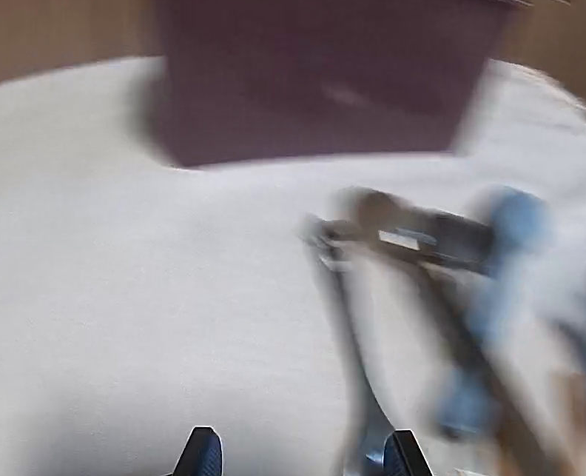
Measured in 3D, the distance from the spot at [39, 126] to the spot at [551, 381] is 30.8 centimetres.
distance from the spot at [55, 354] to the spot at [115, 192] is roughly 9.0 centimetres
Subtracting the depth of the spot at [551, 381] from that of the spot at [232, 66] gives 3.6 centimetres.
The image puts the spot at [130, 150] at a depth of 23.5 centimetres.
